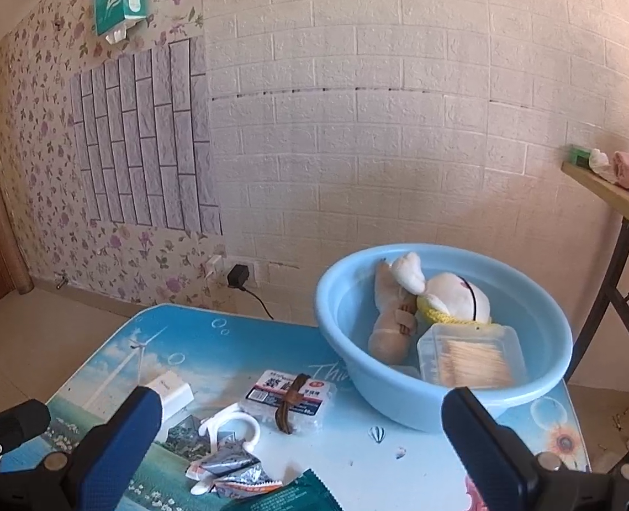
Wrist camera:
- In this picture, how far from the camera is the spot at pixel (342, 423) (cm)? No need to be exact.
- 28 cm
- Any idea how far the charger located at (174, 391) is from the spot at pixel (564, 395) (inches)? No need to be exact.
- 17 in
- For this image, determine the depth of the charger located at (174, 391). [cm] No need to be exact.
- 29 cm
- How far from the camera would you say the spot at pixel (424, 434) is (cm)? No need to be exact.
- 27 cm
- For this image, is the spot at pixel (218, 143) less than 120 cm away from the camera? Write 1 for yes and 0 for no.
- 1
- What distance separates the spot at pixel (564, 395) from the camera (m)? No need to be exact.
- 0.29 m
